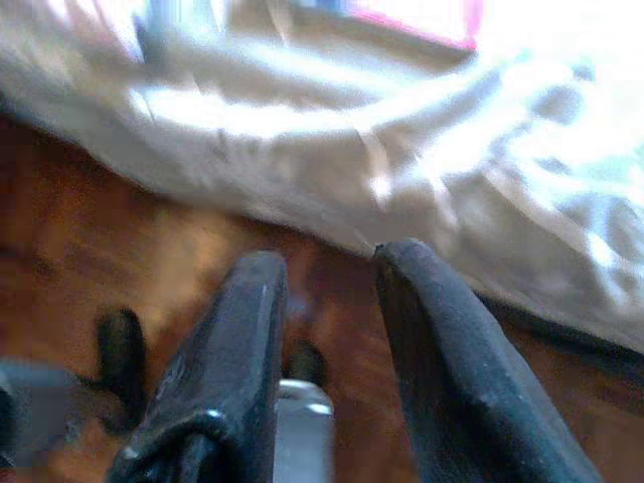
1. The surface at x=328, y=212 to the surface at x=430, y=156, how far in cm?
9.6 cm
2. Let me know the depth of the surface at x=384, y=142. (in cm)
26.6 cm
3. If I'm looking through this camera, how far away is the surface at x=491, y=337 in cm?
6.2 cm
